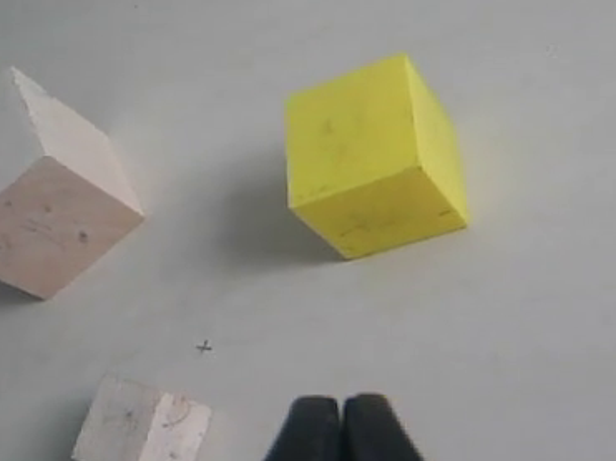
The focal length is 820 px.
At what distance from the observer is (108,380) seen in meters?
0.38

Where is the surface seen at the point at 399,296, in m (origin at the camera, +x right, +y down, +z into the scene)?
(0.042, 0.030, 0.372)

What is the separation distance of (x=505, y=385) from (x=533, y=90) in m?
0.14

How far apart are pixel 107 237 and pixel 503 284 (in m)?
0.23

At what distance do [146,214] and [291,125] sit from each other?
145 millimetres

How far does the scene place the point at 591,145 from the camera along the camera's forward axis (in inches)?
14.00

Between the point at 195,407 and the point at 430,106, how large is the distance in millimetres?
177

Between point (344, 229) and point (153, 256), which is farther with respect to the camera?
point (153, 256)

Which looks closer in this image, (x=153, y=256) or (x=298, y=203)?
(x=298, y=203)

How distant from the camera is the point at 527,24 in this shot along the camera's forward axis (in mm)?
400

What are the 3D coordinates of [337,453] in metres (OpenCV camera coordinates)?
(0.004, 0.027, 0.098)

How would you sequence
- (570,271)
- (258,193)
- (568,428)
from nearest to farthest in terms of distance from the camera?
(568,428), (570,271), (258,193)

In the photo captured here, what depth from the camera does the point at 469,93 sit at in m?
0.40

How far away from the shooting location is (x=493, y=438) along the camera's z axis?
0.32 m

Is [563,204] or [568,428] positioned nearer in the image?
[568,428]

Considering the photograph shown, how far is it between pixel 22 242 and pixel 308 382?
0.18 m

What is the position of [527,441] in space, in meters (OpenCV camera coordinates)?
(0.085, 0.082, 0.317)

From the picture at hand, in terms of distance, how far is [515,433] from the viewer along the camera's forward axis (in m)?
0.32

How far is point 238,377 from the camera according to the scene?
1.302 ft

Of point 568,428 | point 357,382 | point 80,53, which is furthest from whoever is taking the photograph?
point 80,53

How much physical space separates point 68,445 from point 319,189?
204 mm

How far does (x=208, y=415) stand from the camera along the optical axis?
395mm

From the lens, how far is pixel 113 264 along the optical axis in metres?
0.47
